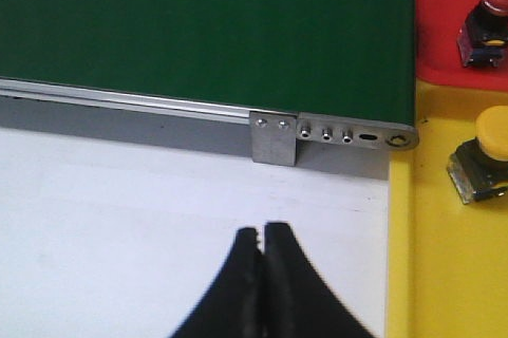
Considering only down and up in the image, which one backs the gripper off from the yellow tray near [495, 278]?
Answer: Up.
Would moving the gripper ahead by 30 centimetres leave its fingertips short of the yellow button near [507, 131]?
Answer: No.
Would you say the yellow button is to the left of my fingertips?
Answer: No.
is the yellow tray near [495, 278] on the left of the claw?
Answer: No.
